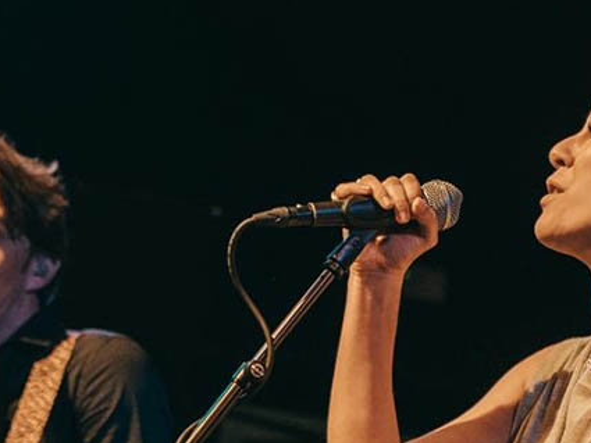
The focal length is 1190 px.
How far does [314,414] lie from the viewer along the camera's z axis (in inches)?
248

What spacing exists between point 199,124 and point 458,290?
1.58 meters

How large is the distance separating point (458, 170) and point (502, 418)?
3.07m

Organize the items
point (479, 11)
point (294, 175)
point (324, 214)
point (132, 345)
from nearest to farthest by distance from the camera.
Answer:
point (324, 214) → point (132, 345) → point (479, 11) → point (294, 175)

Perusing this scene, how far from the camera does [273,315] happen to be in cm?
576

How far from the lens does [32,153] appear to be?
554 cm

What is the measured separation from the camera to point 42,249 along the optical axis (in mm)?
3536

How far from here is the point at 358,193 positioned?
207 centimetres

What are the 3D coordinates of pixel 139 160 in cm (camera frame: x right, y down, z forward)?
(-76, -30, 580)

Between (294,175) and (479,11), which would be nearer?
(479,11)

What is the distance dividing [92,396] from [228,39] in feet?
8.37

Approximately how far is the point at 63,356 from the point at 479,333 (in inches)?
125

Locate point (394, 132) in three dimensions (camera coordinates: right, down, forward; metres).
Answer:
(0.44, -0.40, 5.42)

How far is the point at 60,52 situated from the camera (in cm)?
524

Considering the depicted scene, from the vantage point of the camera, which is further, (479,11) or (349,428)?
(479,11)

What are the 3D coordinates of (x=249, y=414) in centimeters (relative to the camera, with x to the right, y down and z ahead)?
(-26, 107, 659)

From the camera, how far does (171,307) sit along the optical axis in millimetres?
5825

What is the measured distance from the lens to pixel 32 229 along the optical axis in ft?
11.6

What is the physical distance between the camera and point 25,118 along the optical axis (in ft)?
17.8

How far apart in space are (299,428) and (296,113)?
1832 millimetres

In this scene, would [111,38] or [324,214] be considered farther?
[111,38]

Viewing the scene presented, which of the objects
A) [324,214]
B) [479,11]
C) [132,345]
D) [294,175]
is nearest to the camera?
[324,214]

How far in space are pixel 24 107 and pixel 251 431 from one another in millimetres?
2267
